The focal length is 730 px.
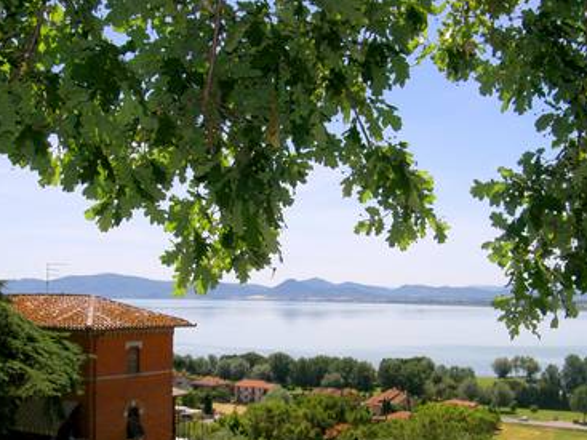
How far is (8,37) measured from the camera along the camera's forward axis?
184 inches

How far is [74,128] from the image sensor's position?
3.72 metres

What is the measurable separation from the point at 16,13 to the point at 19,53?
1.09 feet

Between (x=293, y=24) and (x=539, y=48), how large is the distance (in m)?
1.38

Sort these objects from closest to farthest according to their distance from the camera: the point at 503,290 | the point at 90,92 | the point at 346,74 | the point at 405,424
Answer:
the point at 90,92, the point at 346,74, the point at 503,290, the point at 405,424

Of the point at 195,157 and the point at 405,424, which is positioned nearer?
the point at 195,157

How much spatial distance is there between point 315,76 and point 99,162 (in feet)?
4.06

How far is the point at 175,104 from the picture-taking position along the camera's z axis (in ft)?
11.8

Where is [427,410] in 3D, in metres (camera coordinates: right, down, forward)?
(9.54, 13.52, 50.15)

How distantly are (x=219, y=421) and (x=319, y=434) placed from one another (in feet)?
26.1

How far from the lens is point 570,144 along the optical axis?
4.06 meters

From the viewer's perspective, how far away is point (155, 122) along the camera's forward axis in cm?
390

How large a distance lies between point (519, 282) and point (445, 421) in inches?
1779

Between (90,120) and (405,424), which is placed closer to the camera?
(90,120)

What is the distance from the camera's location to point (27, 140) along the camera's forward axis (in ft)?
12.2

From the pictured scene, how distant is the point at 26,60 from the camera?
13.7ft

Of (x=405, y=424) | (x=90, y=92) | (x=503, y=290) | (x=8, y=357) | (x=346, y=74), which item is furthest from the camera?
(x=405, y=424)

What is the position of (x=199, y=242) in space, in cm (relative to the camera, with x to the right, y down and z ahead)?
(-53, 13, 415)

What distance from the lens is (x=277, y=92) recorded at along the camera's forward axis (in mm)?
3557

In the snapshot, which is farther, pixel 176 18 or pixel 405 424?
pixel 405 424

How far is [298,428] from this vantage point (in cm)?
5368

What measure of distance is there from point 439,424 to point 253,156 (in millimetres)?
45389

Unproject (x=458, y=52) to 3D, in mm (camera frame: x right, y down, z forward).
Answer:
(1247, -1263, 5518)
